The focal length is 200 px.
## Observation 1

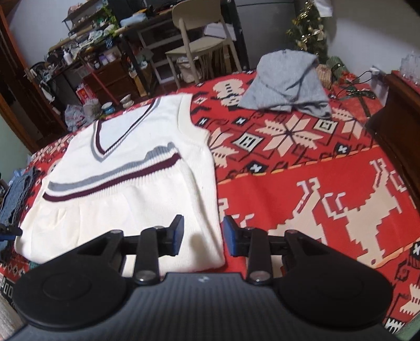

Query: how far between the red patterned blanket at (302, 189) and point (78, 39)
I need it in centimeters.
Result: about 241.6 cm
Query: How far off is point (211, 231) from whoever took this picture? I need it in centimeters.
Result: about 20.1 cm
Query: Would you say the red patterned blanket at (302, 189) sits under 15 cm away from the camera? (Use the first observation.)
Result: no
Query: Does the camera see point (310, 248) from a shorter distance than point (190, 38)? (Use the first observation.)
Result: yes
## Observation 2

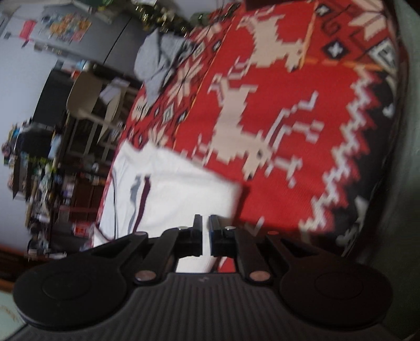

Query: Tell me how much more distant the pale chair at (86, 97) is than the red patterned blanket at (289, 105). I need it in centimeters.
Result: about 85.1 cm
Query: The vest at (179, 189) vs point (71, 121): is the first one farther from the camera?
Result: no
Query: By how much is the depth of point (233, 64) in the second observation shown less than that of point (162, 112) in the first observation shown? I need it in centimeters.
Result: 17.8 cm
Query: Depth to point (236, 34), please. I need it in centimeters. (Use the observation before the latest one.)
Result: about 134.1 cm
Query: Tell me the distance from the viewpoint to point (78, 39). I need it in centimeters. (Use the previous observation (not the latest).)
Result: about 143.0 cm
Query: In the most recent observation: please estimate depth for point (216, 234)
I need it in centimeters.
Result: about 10.0 cm
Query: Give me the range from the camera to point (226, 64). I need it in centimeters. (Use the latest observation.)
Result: about 22.9 cm
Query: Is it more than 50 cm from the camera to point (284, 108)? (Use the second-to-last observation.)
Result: no
